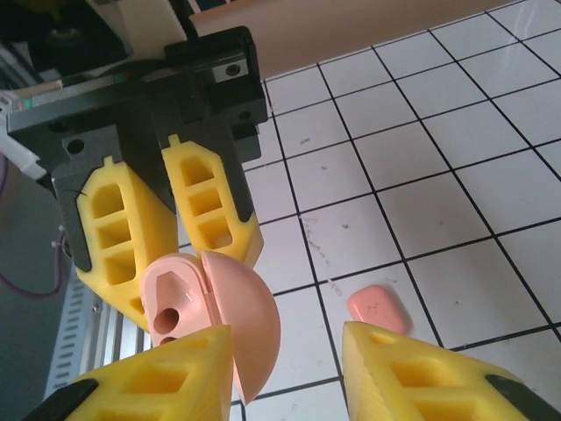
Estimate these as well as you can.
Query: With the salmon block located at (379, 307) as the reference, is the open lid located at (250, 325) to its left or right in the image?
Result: left
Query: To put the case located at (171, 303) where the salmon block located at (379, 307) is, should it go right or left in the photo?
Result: right
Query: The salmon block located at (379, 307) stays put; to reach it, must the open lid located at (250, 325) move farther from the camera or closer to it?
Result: farther
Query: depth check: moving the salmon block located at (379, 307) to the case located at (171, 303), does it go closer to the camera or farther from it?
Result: closer
